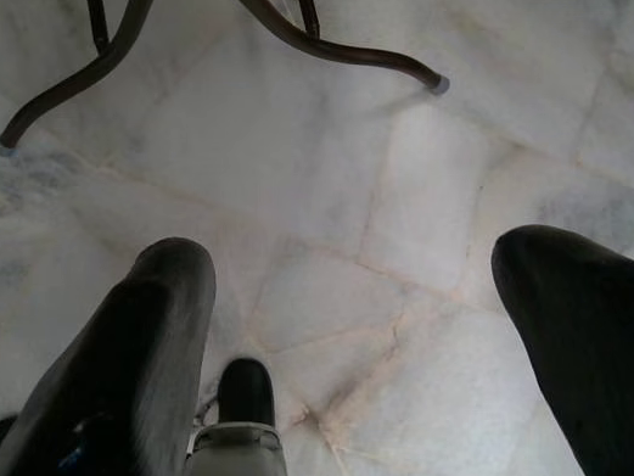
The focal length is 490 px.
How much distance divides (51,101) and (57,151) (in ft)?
0.370

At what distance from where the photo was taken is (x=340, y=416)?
0.652 metres

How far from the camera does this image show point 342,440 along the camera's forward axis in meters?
0.648

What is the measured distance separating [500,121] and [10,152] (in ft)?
2.306

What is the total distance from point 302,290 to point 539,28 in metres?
0.546

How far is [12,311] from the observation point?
63.0 cm

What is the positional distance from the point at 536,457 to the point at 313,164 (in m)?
0.500

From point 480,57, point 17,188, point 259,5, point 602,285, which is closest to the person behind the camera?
point 602,285

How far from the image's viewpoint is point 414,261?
0.694 m

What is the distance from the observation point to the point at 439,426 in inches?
26.16

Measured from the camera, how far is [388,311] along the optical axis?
680 mm

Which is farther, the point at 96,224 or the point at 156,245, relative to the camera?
the point at 96,224

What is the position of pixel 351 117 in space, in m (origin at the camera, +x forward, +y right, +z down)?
(0.712, 0.049, -0.173)

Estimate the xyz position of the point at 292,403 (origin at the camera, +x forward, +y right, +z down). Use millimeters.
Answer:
(648, -32, 220)

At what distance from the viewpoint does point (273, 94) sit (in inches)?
27.75

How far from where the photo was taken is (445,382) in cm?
67.4

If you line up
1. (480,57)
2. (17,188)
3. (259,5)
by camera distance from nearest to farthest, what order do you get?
(259,5)
(17,188)
(480,57)

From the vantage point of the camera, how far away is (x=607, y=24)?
0.792 meters

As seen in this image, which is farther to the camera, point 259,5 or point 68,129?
point 68,129

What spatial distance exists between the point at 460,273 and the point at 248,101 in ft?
1.264

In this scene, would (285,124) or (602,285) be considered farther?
(285,124)

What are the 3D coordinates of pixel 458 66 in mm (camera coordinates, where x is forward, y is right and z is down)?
(743, 210, -255)

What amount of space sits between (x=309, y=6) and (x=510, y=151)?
0.358m
